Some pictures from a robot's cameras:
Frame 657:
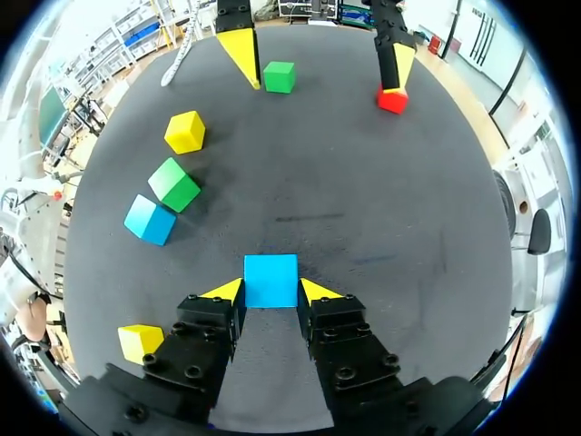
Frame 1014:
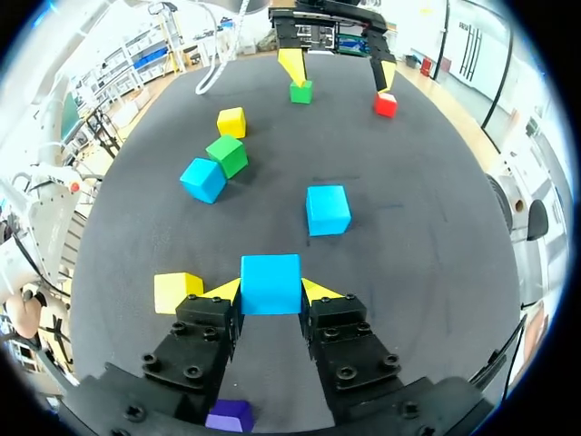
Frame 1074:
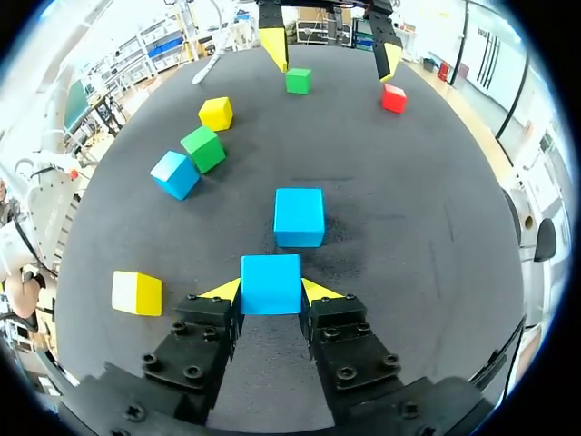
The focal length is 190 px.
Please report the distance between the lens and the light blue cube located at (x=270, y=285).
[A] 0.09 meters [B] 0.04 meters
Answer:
[A]
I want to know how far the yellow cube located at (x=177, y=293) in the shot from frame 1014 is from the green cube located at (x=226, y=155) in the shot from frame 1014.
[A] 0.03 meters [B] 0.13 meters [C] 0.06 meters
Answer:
[B]
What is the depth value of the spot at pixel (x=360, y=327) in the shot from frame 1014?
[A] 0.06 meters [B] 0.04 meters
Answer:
[A]
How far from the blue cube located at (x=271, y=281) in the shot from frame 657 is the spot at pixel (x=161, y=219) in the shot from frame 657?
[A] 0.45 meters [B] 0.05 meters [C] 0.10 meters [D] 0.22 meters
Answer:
[C]
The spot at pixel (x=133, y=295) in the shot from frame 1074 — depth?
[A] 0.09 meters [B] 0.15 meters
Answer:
[A]
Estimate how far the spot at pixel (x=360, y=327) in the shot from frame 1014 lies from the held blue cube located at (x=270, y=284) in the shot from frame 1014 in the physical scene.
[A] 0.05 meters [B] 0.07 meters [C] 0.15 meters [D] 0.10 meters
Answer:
[A]
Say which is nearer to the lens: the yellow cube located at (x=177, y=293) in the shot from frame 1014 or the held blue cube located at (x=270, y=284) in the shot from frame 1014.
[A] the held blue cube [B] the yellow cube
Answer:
[A]
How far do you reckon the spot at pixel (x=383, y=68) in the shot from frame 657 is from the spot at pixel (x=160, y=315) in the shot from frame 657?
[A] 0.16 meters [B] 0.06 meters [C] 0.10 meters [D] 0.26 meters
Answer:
[D]
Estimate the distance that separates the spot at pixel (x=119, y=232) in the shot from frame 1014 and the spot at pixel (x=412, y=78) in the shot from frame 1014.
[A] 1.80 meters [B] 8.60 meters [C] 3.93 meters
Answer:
[C]
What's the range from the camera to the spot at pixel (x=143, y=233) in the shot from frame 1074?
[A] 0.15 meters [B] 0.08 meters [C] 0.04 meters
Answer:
[A]
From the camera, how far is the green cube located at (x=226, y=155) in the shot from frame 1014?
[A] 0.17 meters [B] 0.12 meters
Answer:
[A]
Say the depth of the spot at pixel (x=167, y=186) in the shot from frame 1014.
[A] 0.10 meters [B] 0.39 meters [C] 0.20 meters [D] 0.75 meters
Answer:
[C]
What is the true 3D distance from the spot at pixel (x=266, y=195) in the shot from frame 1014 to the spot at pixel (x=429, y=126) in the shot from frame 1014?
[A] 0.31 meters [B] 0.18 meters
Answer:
[A]
